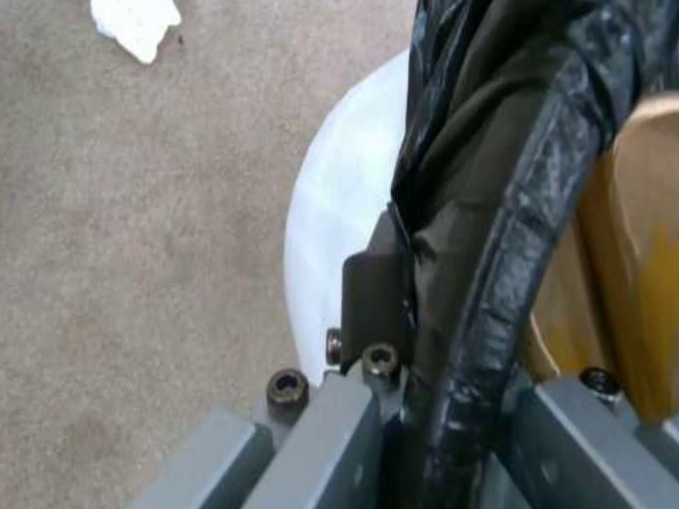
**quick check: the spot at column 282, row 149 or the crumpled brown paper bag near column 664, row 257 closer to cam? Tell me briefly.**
the crumpled brown paper bag near column 664, row 257

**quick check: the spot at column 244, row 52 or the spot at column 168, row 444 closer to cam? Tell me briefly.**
the spot at column 168, row 444

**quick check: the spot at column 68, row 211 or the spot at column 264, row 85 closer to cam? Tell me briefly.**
the spot at column 68, row 211

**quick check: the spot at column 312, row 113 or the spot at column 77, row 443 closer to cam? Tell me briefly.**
the spot at column 77, row 443

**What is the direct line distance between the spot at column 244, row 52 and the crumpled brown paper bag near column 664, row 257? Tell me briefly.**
The distance is about 46.4 centimeters.

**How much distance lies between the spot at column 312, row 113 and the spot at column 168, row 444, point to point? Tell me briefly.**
30.5 centimeters or so.

